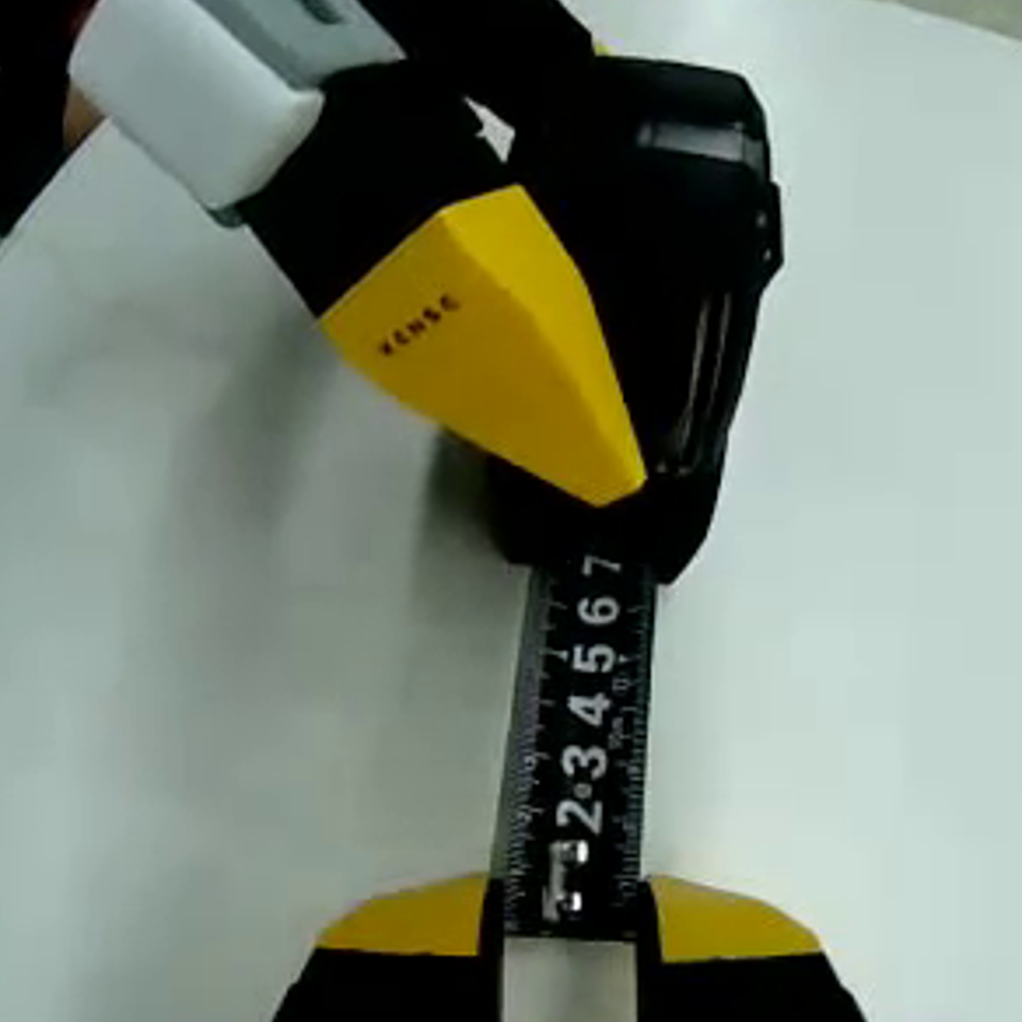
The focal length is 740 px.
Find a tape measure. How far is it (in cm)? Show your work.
Location: (572, 820)
Opposite edges: (507, 743), (647, 752)
Size in pixels = √((647 − 507)² + (752 − 743)²) = 140 px
True size ≈ 2.4 cm
Depth = focal length × true size ÷ size in pixels = 740 × 2.4 ÷ 140 = 12.7 cm
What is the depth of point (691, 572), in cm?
16.1
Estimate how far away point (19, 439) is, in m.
0.180
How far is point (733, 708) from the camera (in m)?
0.146
